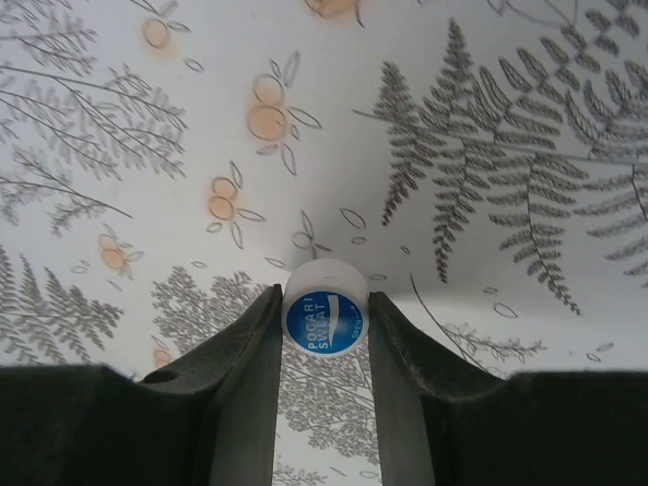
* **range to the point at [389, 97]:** 0.122 meters
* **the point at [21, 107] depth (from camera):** 0.159 meters
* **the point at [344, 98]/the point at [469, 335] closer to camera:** the point at [344, 98]
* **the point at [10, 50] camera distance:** 0.149 meters
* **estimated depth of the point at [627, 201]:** 0.117 meters
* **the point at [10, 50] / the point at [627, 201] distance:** 0.203 meters
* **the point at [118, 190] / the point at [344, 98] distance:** 0.095 meters
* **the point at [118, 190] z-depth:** 0.164 meters
